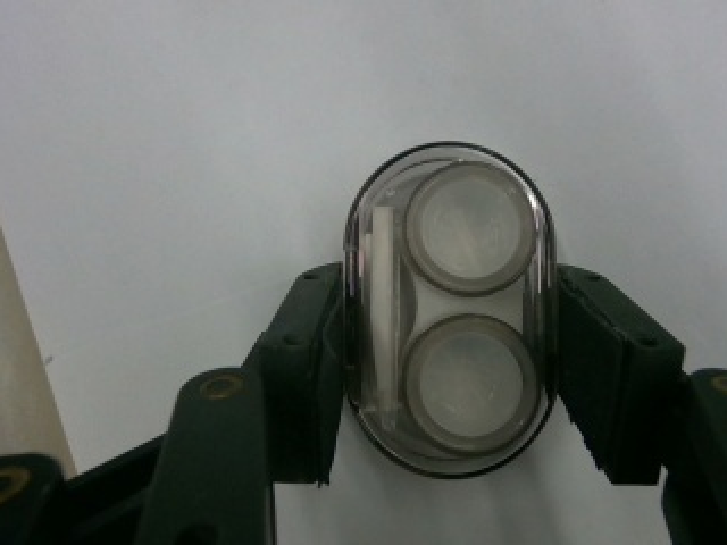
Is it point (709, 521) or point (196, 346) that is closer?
point (709, 521)

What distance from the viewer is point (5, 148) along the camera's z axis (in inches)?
4.80

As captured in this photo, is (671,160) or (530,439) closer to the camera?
(530,439)

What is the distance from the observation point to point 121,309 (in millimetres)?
117

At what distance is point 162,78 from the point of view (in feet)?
0.40

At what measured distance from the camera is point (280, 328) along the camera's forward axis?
0.07 metres

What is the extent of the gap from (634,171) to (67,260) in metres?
0.13

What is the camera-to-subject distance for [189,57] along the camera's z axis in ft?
0.39

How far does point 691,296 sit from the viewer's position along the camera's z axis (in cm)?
10.6

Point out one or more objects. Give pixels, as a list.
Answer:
- small clear oval case (448, 307)

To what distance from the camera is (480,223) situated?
8.0 cm

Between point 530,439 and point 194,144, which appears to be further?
point 194,144

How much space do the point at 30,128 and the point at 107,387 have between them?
64 millimetres

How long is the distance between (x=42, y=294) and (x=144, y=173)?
0.117 ft

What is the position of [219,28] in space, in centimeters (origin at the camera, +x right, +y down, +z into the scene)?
(-3.4, -5.8, 12.0)

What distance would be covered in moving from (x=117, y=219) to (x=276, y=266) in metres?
0.04

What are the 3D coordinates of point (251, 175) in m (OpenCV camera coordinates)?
(-0.026, -0.022, 0.116)

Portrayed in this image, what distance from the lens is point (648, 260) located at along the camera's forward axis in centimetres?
10.7
